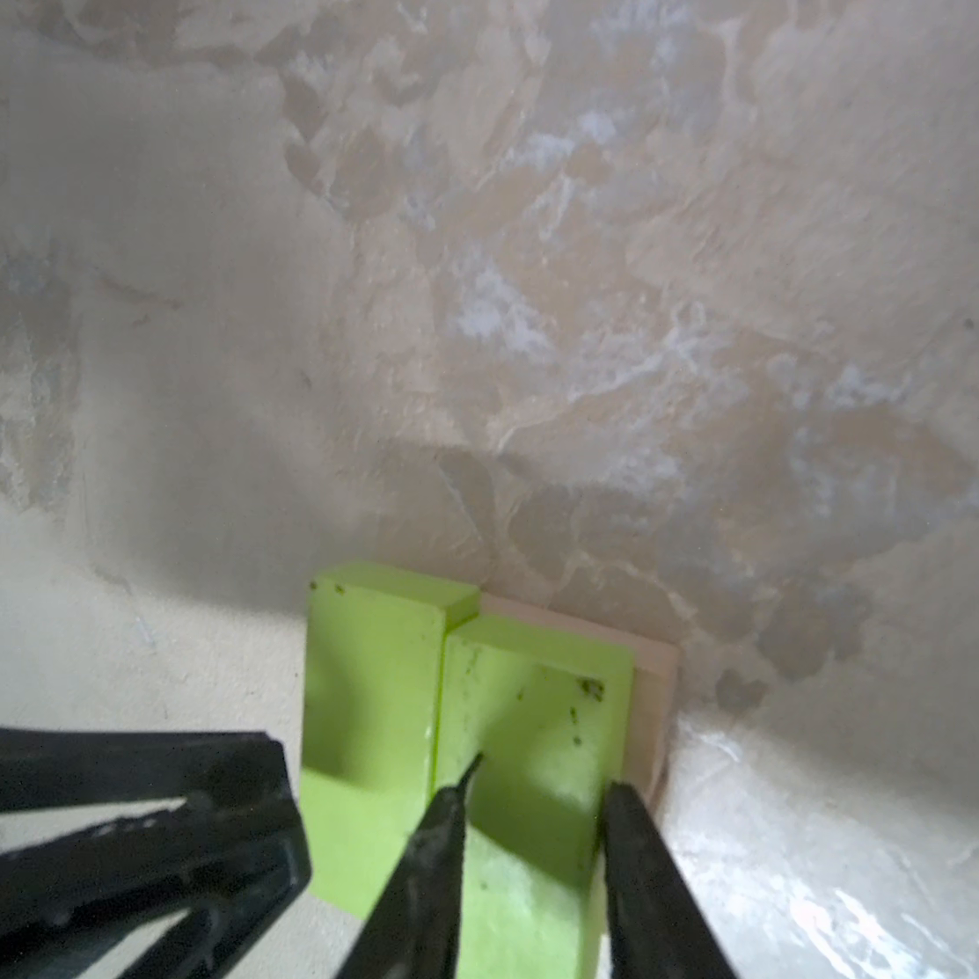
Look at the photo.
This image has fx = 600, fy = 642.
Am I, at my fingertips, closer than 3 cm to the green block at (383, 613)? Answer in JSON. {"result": false}
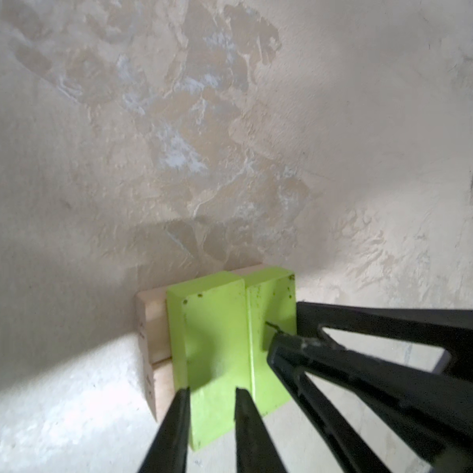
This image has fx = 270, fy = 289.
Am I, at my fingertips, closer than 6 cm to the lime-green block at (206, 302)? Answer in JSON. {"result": true}
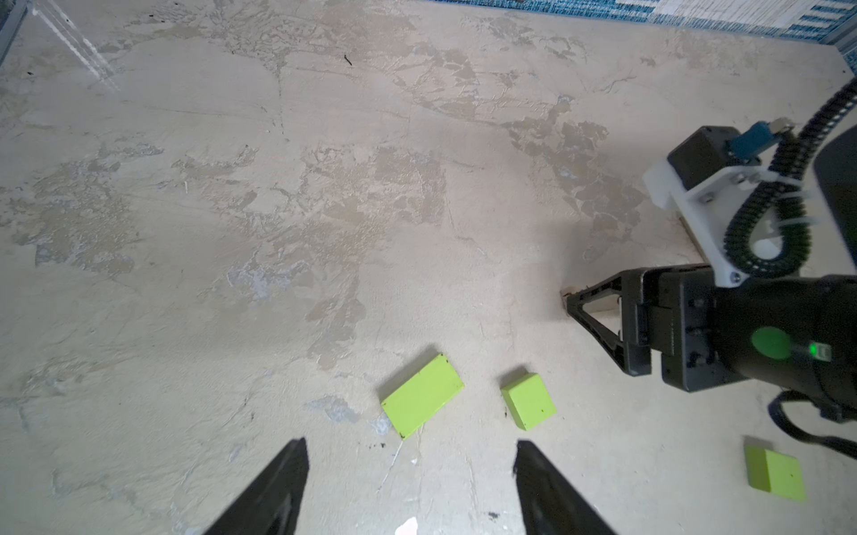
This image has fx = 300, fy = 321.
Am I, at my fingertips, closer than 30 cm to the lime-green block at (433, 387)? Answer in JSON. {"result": true}
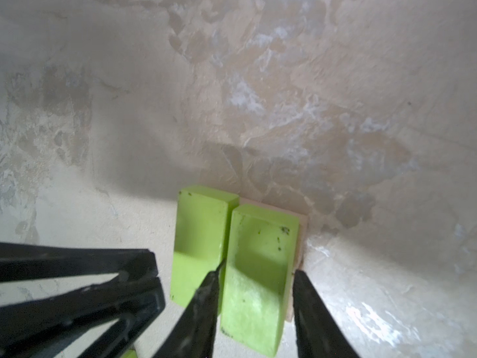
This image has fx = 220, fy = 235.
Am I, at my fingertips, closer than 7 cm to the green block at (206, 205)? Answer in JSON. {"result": true}
